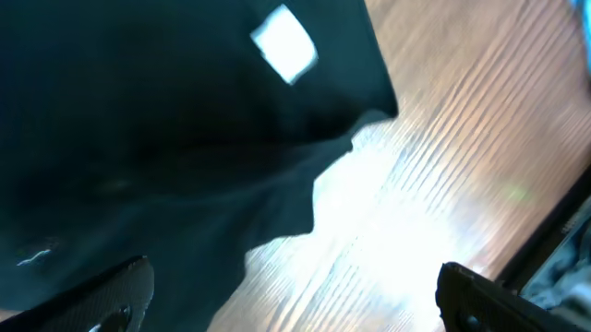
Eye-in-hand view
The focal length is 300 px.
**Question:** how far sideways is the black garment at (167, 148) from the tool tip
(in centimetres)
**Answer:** 7.7 cm left

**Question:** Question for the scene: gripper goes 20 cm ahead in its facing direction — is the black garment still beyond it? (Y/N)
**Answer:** N

